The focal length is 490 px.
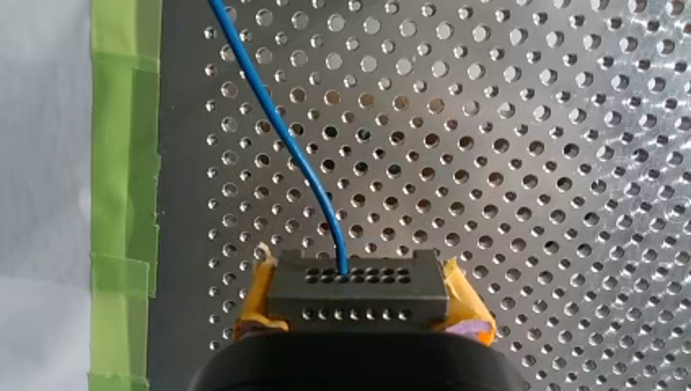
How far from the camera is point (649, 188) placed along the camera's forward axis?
0.291 meters

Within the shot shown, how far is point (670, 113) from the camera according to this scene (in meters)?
0.278

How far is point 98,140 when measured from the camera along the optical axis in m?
0.298

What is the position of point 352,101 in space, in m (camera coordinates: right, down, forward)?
(0.003, -0.062, 0.284)

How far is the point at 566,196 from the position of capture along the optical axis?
11.57 inches

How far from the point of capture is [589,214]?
0.990 ft

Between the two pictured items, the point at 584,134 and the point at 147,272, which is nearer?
the point at 584,134

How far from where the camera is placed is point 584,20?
10.48 inches

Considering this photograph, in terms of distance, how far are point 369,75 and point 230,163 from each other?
9.9cm

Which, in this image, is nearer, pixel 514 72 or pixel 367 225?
pixel 514 72

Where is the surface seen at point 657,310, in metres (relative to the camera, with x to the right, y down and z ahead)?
(0.197, 0.064, 0.313)

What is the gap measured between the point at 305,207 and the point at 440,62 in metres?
0.116

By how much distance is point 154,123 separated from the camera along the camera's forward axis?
0.293 meters

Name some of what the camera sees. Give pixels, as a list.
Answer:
- thin blue cable (286, 139)

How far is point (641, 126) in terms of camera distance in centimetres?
28.1

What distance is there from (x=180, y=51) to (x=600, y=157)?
251 millimetres
